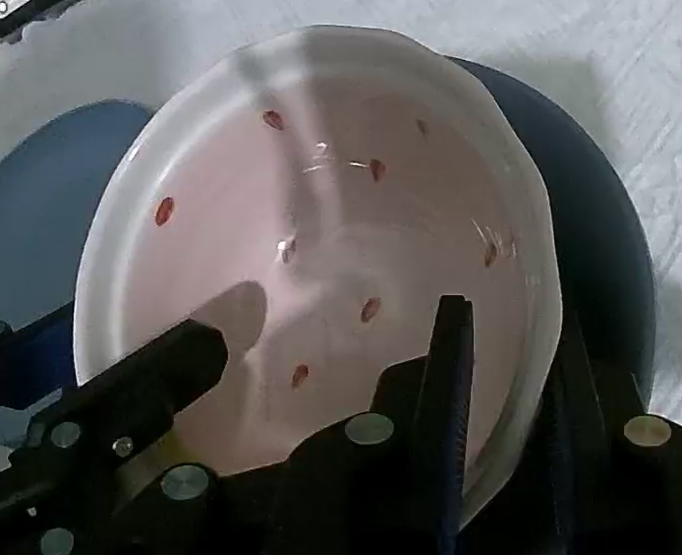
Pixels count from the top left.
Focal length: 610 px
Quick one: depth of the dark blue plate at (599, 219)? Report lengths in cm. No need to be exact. 12cm
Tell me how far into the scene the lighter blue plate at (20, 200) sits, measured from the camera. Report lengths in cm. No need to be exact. 34cm
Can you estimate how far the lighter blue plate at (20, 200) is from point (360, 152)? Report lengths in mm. 276mm
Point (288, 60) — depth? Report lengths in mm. 141mm
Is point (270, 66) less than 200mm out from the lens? yes
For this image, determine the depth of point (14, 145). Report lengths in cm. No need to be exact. 41cm
